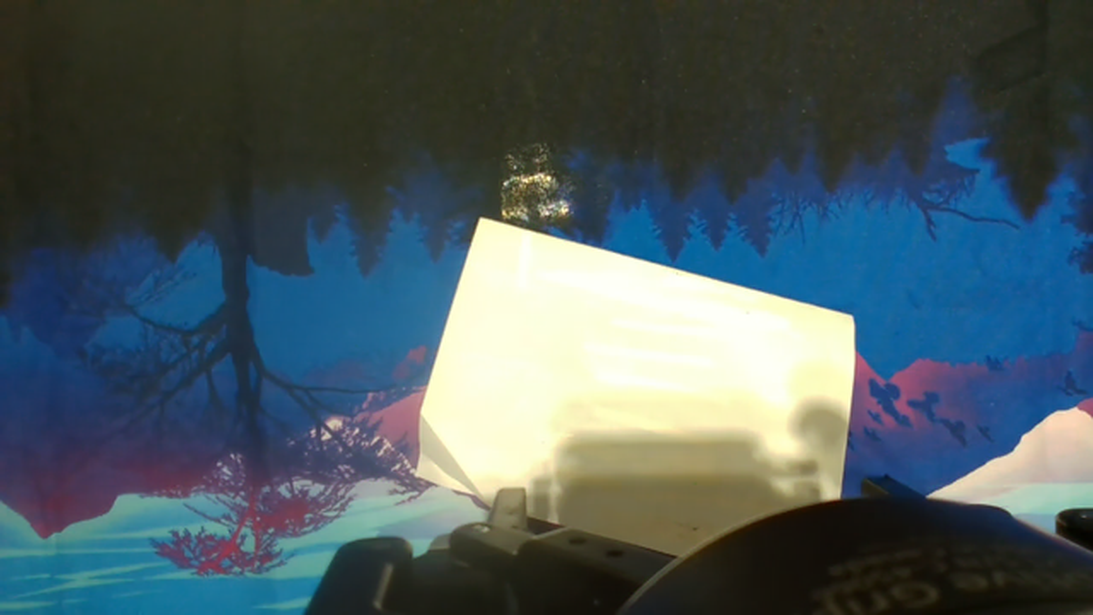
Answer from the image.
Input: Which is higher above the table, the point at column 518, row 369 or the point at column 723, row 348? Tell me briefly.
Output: The point at column 518, row 369 is higher.
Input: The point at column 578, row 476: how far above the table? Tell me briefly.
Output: It's 5.1 centimetres up.
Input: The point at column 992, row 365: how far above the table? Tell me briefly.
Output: It's 0.0 centimetres up.
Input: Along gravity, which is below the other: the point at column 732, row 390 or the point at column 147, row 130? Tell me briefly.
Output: The point at column 147, row 130 is lower.
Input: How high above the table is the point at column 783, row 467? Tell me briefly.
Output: It's 3.2 centimetres up.
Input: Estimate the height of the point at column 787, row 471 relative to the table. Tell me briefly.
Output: It's 3.3 centimetres up.
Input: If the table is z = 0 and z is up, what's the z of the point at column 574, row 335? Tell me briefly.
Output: It's 2.4 centimetres up.
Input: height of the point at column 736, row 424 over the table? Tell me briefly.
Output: It's 2.8 centimetres up.
